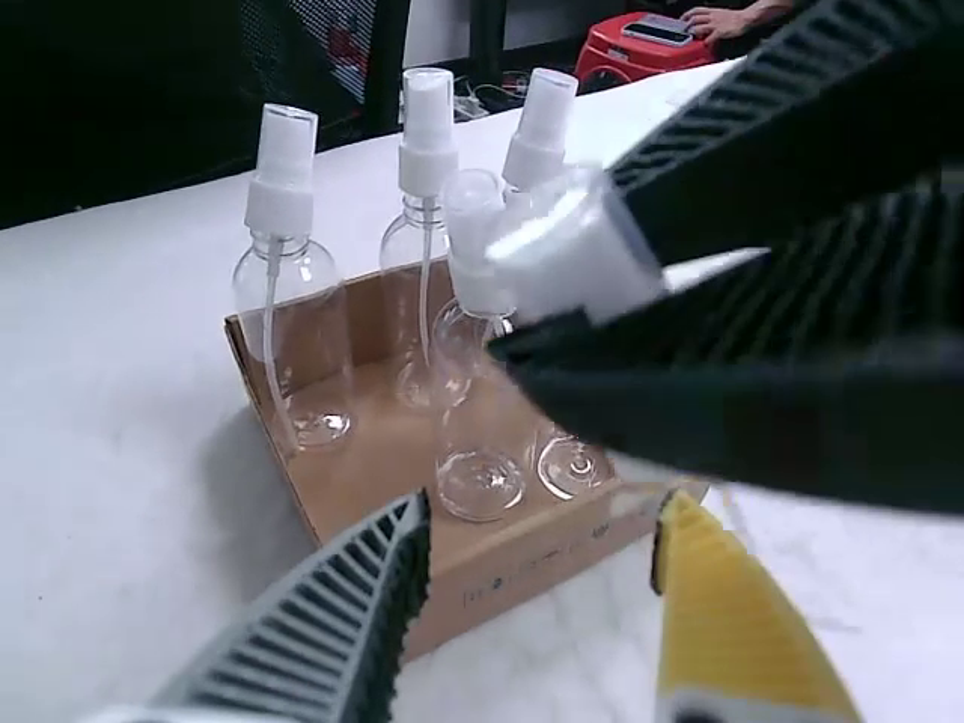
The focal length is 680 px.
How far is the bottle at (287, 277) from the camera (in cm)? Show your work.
Real span ≈ 4.0 cm
Endpoints: (234, 286), (337, 269)
Span in the image = √((337 − 234)² + (286 − 269)²) = 104 px
Depth = focal length × real span / span in the image = 680 × 4.0 / 104 = 26.2 cm
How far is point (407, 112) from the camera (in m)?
0.253
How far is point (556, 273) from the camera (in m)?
0.094
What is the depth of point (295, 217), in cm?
24.7
